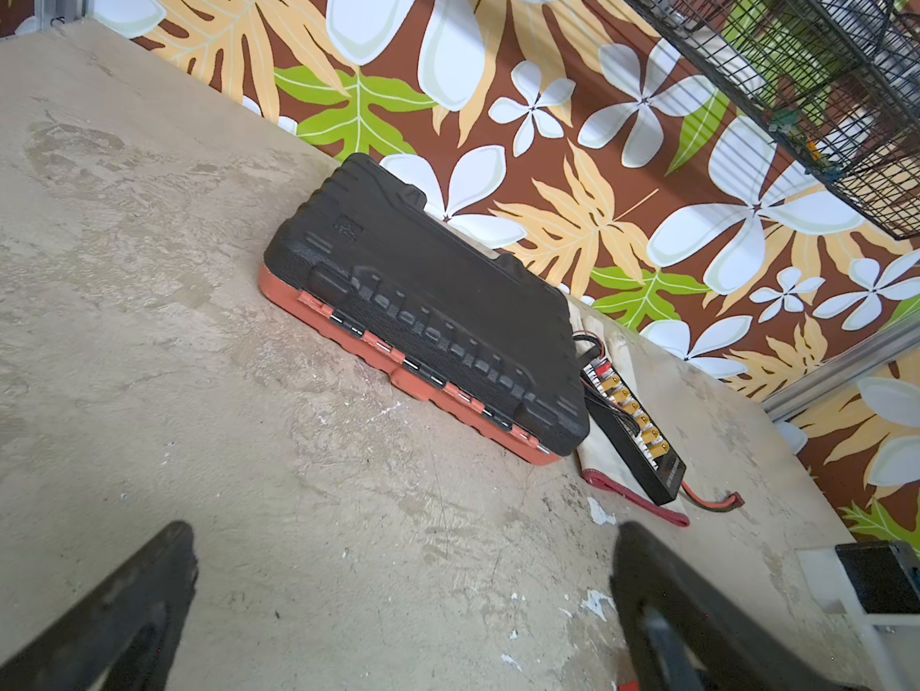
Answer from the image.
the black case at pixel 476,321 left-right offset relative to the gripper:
right 58 millimetres
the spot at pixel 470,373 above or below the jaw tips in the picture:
above
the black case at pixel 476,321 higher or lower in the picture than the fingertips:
higher
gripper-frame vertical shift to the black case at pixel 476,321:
down 66 millimetres
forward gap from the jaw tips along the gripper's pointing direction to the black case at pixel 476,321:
223 millimetres
